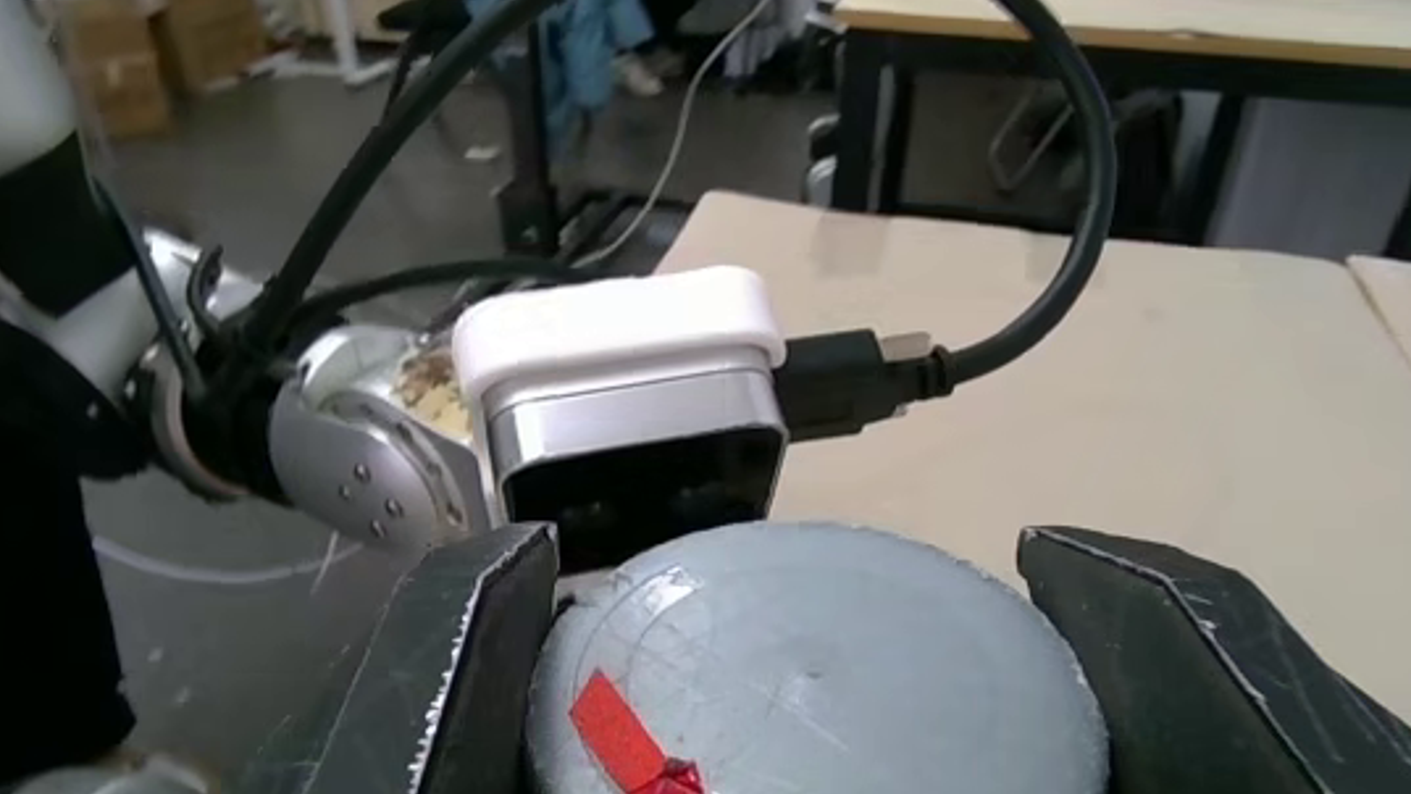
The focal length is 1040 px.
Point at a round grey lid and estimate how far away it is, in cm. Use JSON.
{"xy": [892, 732], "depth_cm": 7.7}
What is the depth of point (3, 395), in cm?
28.8
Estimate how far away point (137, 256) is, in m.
0.287
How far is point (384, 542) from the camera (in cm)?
26.1
